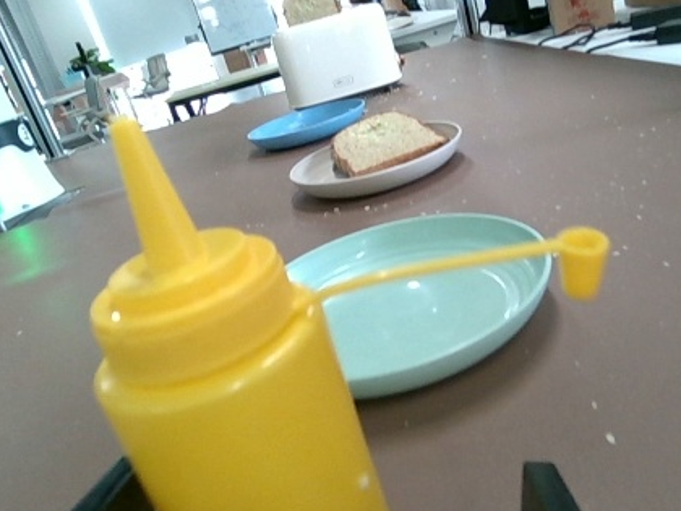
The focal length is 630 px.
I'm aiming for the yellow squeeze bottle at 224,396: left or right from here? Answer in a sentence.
For alignment with the yellow squeeze bottle at 224,396, the direction of travel is left.
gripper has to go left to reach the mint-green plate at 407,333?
No
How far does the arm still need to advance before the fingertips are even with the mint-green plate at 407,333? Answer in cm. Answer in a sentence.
The approach depth from the fingertips to the mint-green plate at 407,333 is about 19.8 centimeters.
